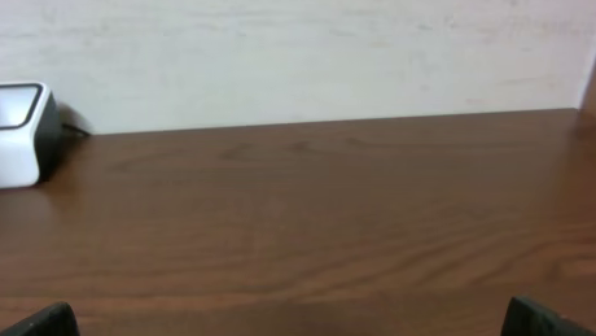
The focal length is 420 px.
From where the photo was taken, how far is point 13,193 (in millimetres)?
451

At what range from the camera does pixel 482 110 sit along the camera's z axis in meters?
0.655

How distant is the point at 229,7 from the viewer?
537 millimetres

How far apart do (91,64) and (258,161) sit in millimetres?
258

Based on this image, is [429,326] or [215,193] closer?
[429,326]

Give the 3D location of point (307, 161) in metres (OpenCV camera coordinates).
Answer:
(0.012, -0.008, 0.515)

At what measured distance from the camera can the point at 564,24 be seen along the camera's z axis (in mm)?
610

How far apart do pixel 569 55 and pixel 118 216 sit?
655 mm

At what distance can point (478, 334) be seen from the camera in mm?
290

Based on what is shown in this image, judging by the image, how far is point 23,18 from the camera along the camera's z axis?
0.509 m

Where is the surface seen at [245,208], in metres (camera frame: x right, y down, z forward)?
(-0.054, 0.041, 0.427)

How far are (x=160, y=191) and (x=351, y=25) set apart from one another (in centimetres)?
32.9

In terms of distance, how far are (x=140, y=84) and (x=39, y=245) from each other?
10.49 inches

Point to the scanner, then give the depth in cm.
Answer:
(3,134), 44.1 cm

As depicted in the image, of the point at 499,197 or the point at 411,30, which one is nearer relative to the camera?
the point at 499,197

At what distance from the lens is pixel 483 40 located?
1.982ft

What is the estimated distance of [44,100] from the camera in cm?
48.8
